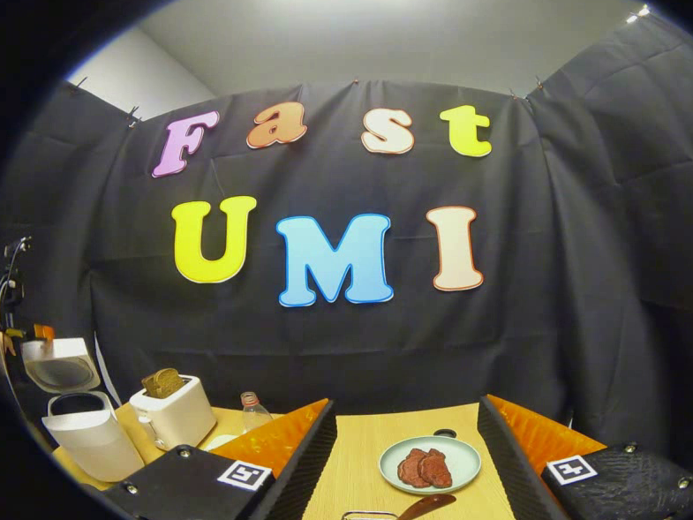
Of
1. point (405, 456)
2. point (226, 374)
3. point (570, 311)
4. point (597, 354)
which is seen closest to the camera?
point (405, 456)

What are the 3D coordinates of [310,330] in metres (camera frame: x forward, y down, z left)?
(0.825, 0.236, 0.114)

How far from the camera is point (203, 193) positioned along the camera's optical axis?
0.896m

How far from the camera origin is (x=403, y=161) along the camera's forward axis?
2.952ft

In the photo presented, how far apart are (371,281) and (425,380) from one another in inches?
15.04

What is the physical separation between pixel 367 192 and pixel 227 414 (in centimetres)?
88.8

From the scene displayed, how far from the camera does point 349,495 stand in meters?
0.330

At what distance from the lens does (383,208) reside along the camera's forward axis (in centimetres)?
87.2

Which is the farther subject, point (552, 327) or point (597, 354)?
point (552, 327)

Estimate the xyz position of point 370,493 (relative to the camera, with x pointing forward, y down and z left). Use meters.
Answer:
(0.331, 0.453, -0.011)

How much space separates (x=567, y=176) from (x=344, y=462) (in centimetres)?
118.6

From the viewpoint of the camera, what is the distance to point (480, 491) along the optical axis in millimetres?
269

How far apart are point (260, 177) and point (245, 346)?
0.621 meters

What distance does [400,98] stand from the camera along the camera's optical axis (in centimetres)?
94.8

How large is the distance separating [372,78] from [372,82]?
0.044 metres

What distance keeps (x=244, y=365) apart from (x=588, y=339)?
106.1cm

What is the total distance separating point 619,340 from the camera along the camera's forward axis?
459 millimetres

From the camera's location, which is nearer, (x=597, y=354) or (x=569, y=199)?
(x=597, y=354)

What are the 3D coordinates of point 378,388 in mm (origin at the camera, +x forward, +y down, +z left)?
(774, 436, -82)

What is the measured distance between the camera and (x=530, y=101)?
0.939 metres

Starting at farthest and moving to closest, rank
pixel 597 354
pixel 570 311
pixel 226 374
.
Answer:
pixel 226 374 > pixel 570 311 > pixel 597 354

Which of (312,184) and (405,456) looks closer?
(405,456)

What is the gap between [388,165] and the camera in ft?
2.946
